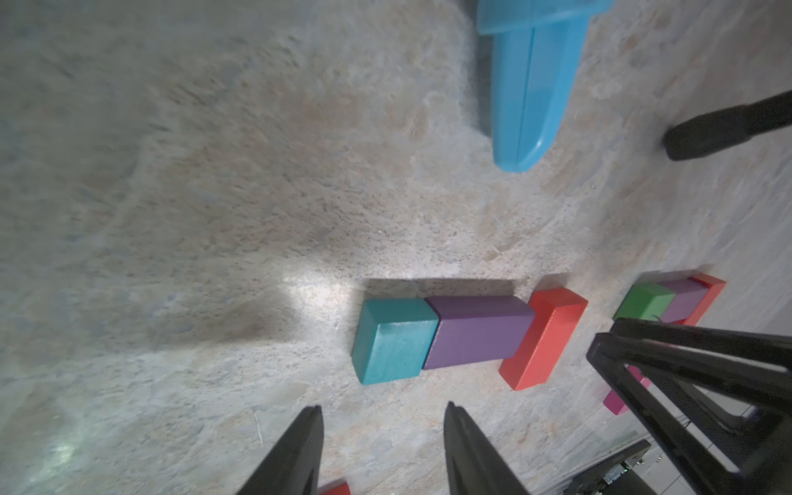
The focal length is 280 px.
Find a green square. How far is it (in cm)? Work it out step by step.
Position in the image: (647, 300)
Opposite edges: (627, 295), (660, 315)
Apparent span = √((660 − 627)² + (315 − 295)²) = 39 px
Actual span ≈ 2.8 cm
Distance = focal length × actual span ÷ apparent span = 280 × 2.8 ÷ 39 = 20.1 cm
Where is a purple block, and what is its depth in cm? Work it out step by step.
Position in the image: (485, 324)
Opposite edges: (478, 296), (479, 361)
Apparent span = √((479 − 478)² + (361 − 296)²) = 65 px
Actual span ≈ 3.1 cm
Distance = focal length × actual span ÷ apparent span = 280 × 3.1 ÷ 65 = 13.4 cm
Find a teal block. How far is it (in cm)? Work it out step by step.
Position in the image: (397, 327)
Opposite edges: (385, 381), (404, 299)
Apparent span = √((404 − 385)² + (381 − 299)²) = 84 px
Actual span ≈ 3.3 cm
Distance = focal length × actual span ÷ apparent span = 280 × 3.3 ÷ 84 = 11.0 cm
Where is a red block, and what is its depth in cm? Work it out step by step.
Position in the image: (559, 306)
Opposite edges: (514, 389), (565, 288)
Apparent span = √((565 − 514)² + (389 − 288)²) = 113 px
Actual span ≈ 6.4 cm
Distance = focal length × actual span ÷ apparent span = 280 × 6.4 ÷ 113 = 15.9 cm
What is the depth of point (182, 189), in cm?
7.2
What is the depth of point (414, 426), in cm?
16.9
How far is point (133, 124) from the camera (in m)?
0.064
